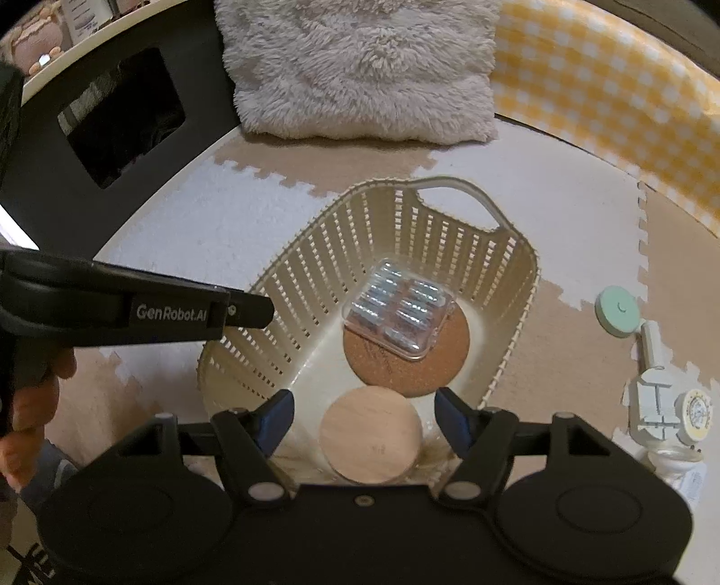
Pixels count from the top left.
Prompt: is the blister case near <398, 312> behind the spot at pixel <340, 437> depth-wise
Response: yes

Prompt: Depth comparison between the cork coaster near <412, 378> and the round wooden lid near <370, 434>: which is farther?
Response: My answer is the cork coaster.

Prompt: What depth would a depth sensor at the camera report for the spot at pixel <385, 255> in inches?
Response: Somewhere near 10.9 in.

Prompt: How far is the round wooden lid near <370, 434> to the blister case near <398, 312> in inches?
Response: The distance is about 5.2 in.

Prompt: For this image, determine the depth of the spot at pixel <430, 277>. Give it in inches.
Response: Somewhere near 10.8 in.

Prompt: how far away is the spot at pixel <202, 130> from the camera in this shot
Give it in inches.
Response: Close to 16.2 in.

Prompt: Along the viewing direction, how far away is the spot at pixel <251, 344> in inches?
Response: It's 8.0 in away.

